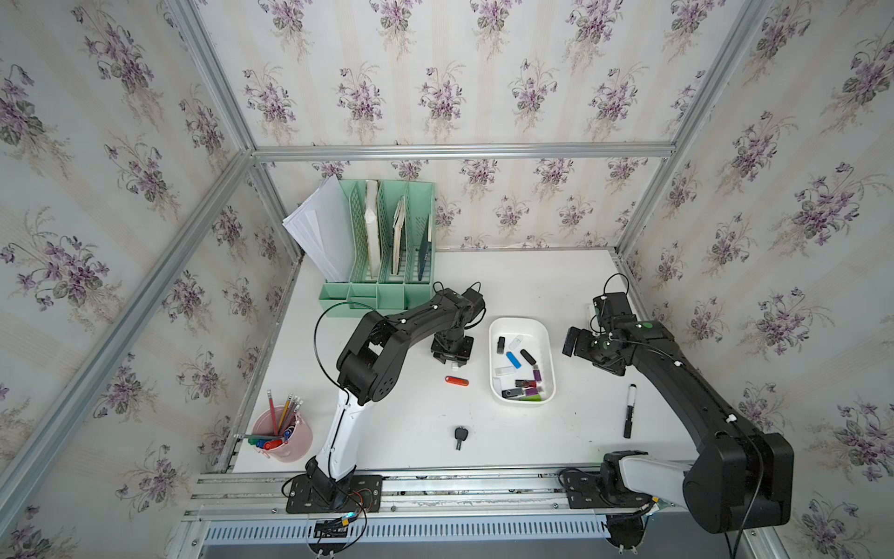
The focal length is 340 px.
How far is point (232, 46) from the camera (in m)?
0.781
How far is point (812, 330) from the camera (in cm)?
64.8
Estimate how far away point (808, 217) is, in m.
0.651
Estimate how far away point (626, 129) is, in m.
0.955
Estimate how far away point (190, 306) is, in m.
0.764
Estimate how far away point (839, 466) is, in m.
0.600
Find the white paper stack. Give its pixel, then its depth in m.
(321, 224), 0.965 m
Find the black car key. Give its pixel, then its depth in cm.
(460, 433), 80.3 cm
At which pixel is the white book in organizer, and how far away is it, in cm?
(371, 216), 94.0 cm
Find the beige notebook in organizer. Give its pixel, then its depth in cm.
(398, 243), 104.3 cm
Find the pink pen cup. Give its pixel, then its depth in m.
(264, 428), 0.767 m
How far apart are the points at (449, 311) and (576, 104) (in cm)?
66.8
